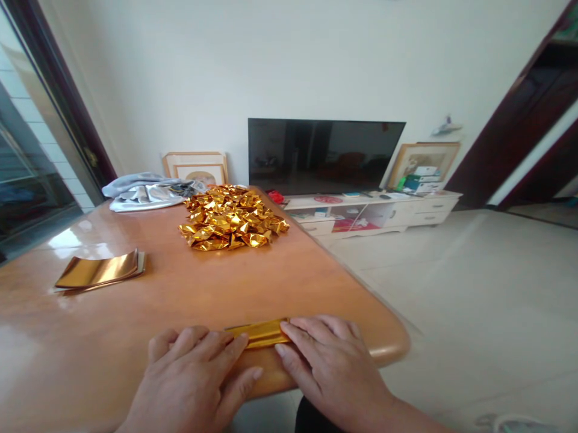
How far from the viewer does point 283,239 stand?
1.926 ft

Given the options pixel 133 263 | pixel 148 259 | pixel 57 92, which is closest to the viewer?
pixel 133 263

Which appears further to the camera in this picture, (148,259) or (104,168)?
(104,168)

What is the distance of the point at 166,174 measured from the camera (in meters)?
1.438

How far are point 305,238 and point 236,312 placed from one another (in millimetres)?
358

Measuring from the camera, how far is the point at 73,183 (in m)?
1.088

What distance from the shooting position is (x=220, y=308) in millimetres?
312

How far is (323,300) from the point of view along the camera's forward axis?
365 millimetres

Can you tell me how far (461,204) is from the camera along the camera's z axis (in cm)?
251.2

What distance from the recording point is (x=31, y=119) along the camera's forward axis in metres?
0.833

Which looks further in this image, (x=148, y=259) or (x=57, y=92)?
(x=57, y=92)

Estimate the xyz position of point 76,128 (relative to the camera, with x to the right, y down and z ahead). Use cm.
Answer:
(-117.2, -65.5, 89.1)

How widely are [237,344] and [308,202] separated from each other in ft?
5.102

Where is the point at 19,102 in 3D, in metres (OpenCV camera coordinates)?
(-1.360, -0.770, 0.770)

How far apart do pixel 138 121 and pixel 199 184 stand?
88.7 cm

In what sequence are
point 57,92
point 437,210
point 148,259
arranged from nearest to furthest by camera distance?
point 148,259 → point 57,92 → point 437,210

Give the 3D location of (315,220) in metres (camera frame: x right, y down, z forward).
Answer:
(0.205, 0.054, 1.745)

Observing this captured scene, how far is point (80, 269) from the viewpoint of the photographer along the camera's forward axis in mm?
328

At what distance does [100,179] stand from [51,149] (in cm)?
32.6

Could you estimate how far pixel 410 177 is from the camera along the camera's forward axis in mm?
2204

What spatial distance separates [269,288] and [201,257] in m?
0.218

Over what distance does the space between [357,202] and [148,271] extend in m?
1.710
